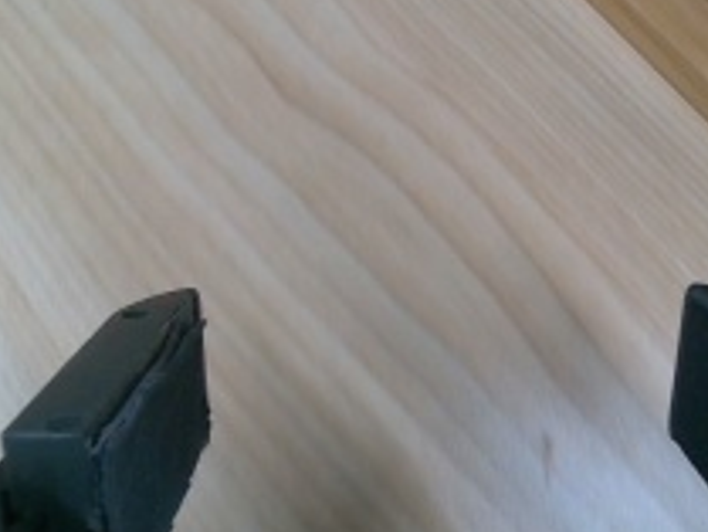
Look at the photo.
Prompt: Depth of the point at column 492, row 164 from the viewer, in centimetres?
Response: 17.5 cm.

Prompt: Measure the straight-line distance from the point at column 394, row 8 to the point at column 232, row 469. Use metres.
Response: 0.119 m.

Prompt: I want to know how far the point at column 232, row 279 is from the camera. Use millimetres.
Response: 155 mm.

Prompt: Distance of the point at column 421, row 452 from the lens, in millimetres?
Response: 147 mm.

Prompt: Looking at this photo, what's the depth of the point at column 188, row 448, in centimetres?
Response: 8.9 cm.

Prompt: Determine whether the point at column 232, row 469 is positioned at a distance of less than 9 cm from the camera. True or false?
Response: False.

